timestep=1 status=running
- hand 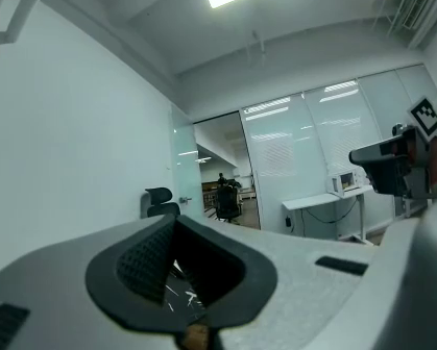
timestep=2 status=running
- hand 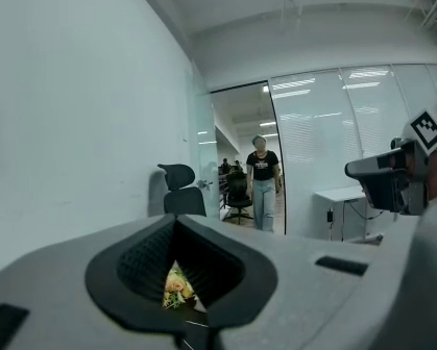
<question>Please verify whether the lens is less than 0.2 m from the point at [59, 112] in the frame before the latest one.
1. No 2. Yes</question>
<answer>1. No</answer>
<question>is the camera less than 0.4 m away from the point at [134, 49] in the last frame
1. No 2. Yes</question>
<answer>1. No</answer>
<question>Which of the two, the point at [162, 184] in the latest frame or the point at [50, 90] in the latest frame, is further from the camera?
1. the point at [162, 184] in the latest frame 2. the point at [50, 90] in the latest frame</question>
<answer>1. the point at [162, 184] in the latest frame</answer>
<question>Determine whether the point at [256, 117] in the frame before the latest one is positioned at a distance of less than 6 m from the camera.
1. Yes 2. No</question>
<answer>1. Yes</answer>
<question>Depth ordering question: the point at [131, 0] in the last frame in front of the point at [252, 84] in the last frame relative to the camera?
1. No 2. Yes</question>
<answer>2. Yes</answer>
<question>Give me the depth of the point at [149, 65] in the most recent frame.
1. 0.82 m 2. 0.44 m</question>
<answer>1. 0.82 m</answer>
